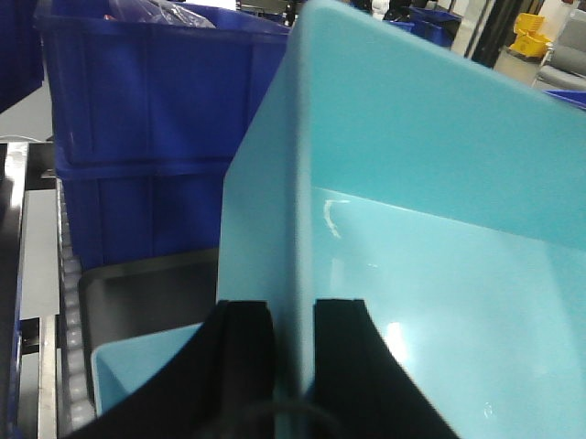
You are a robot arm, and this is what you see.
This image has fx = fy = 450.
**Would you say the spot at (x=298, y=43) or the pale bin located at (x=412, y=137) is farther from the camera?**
The pale bin located at (x=412, y=137)

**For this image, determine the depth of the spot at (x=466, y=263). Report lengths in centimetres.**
26.9 cm

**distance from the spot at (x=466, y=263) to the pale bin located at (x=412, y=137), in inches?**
3.4 in

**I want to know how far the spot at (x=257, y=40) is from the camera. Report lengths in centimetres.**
56.8 cm

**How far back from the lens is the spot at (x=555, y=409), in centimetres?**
24.9 cm

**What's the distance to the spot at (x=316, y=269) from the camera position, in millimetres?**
221 mm

